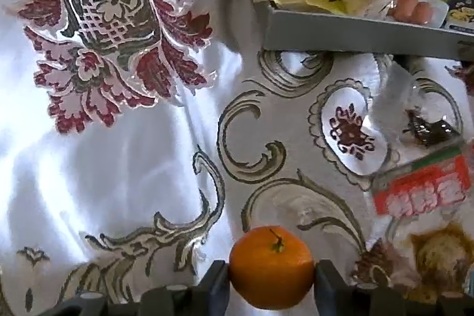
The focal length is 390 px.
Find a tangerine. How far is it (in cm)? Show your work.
Pixel: (271, 266)
Opposite edges: (241, 238), (302, 299)
Span in the image = √((302 − 241)² + (299 − 238)²) = 86 px
Real span ≈ 3.4 cm
Depth = focal length × real span / span in the image = 390 × 3.4 / 86 = 15.4 cm
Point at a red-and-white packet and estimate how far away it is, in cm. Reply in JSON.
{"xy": [424, 187], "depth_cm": 24.4}
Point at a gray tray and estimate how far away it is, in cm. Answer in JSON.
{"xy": [405, 38], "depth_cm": 27.3}
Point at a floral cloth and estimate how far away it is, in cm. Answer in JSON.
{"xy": [21, 157], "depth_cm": 15.2}
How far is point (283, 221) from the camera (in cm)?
22.0
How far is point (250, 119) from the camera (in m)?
0.265
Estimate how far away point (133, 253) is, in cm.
17.6
